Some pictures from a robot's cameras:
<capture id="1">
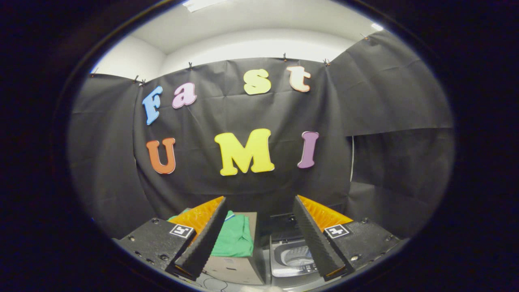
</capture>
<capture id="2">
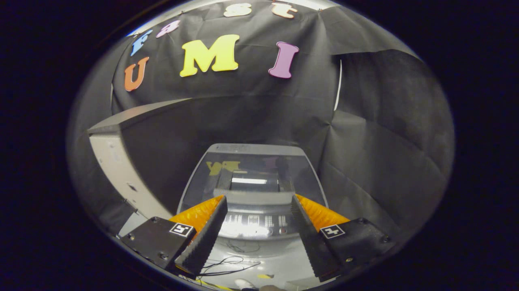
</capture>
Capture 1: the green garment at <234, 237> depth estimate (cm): 33
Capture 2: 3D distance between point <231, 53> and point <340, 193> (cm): 110
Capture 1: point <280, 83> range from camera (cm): 82
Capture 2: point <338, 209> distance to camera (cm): 59
